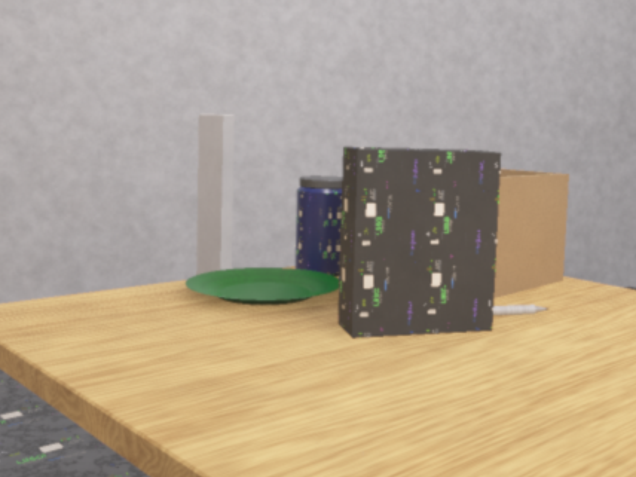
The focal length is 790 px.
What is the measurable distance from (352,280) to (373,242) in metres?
0.047

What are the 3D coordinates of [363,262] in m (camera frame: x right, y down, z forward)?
(0.051, 0.027, 0.872)

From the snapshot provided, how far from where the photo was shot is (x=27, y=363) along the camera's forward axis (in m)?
0.799

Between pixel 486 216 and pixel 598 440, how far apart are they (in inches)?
13.54

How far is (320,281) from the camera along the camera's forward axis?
112.8 centimetres

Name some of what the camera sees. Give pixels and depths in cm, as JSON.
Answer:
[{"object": "plate", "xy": [263, 286], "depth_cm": 112.9}, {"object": "jar", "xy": [318, 223], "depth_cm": 120.2}, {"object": "box", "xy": [418, 241], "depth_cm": 88.3}]

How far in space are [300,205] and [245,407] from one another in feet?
1.885

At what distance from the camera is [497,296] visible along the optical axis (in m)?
1.096

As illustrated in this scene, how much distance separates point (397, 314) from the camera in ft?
2.922

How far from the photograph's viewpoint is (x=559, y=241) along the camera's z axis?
1201mm

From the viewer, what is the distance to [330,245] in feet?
3.962

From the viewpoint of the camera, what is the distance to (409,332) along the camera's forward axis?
89.7 centimetres

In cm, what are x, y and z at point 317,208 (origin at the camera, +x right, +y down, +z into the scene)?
(0.0, -4.5, 119.9)

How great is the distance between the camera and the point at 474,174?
886 millimetres

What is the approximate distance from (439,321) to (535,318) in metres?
0.157
